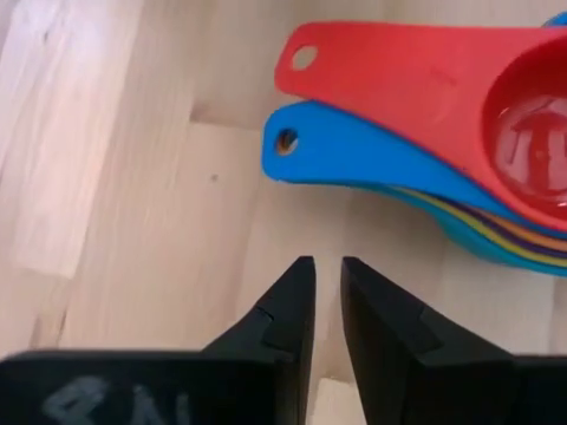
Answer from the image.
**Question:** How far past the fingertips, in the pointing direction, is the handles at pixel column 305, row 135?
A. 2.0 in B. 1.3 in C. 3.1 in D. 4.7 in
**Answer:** B.

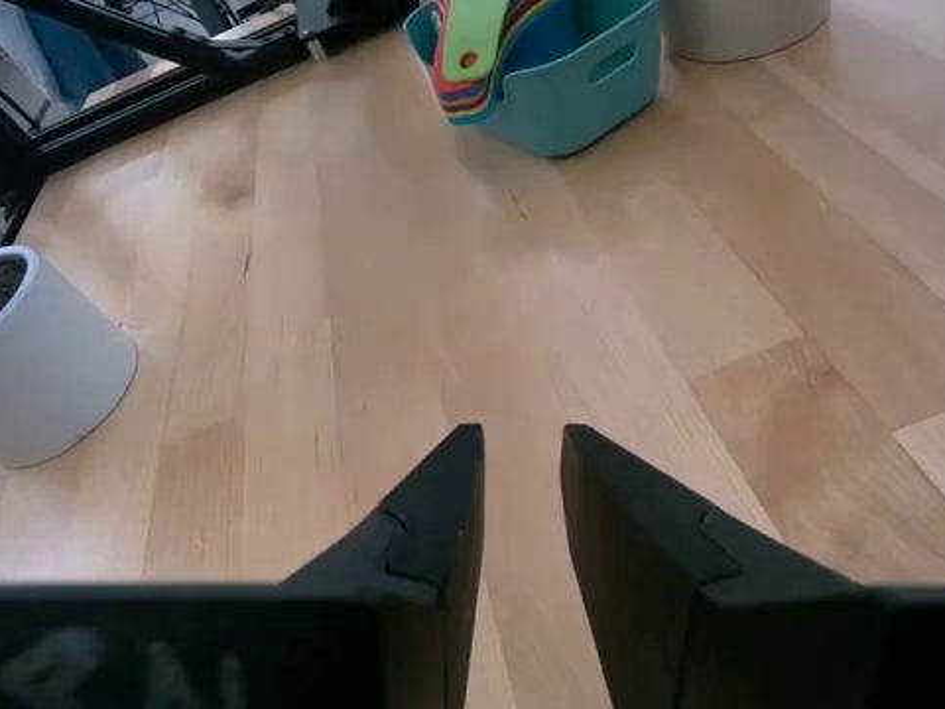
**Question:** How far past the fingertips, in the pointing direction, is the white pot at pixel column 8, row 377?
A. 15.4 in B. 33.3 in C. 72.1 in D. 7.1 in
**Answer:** D.

